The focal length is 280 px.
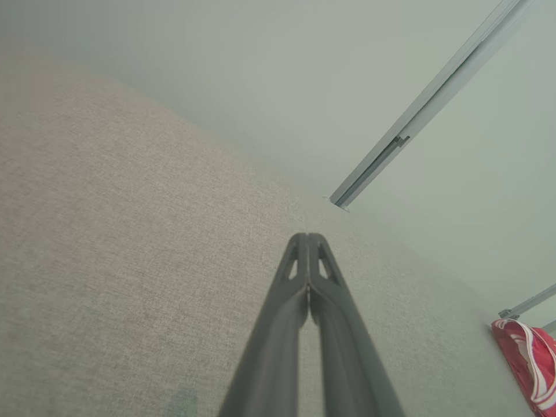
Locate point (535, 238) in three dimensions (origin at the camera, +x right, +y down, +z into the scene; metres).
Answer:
(0.901, 0.102, 0.866)

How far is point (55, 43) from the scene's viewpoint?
1.983 ft

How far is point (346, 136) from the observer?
2.319 ft

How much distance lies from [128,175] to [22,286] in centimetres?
12.3

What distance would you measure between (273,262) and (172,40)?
0.546m

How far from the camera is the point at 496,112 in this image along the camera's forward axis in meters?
0.657

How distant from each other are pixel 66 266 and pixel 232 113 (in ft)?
1.833

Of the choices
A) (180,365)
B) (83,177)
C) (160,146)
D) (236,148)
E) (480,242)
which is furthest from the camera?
(480,242)

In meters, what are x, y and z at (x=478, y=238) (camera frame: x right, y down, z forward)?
(0.683, 0.100, 0.878)

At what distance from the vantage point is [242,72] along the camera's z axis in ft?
2.067

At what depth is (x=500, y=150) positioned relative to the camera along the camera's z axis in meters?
0.710

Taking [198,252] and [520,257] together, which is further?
[520,257]

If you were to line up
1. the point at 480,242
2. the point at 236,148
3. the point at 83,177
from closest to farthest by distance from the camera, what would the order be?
the point at 83,177
the point at 236,148
the point at 480,242

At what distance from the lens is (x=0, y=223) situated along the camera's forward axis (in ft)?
0.598

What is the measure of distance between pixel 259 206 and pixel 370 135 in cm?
48.3

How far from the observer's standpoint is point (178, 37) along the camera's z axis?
1.959 feet

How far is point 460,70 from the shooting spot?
616 mm

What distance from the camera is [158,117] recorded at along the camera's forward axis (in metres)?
0.374

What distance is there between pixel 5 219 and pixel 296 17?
0.584 m

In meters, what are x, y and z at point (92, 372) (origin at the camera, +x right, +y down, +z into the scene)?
(-0.098, 0.087, 0.155)

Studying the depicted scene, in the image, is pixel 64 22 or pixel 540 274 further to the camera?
pixel 540 274

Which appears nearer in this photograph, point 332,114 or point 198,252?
point 198,252

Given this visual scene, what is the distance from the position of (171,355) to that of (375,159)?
69.4 centimetres
